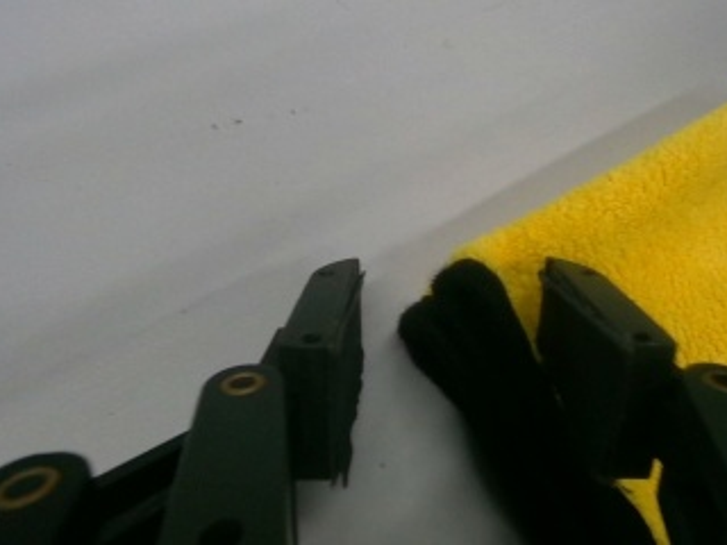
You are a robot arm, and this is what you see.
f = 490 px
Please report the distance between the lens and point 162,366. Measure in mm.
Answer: 106 millimetres or so.
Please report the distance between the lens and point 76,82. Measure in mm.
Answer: 133 millimetres or so.
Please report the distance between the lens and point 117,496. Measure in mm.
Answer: 64 millimetres or so.
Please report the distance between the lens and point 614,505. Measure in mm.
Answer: 81 millimetres or so.
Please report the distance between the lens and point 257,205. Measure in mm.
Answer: 125 millimetres or so.
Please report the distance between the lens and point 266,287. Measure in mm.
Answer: 116 millimetres or so.
